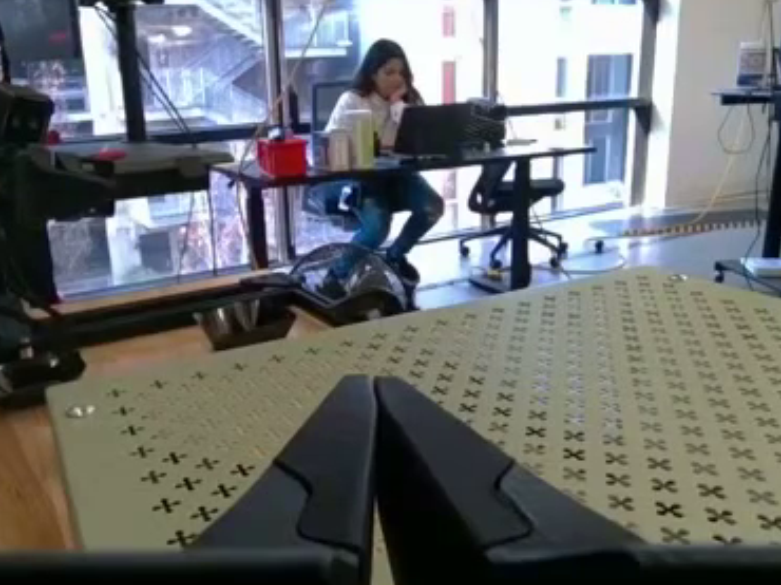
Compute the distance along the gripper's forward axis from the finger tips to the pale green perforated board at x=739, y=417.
8.8 centimeters.

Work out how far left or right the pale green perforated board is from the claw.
Right by 12.1 centimeters.

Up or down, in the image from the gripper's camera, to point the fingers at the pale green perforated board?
Down.

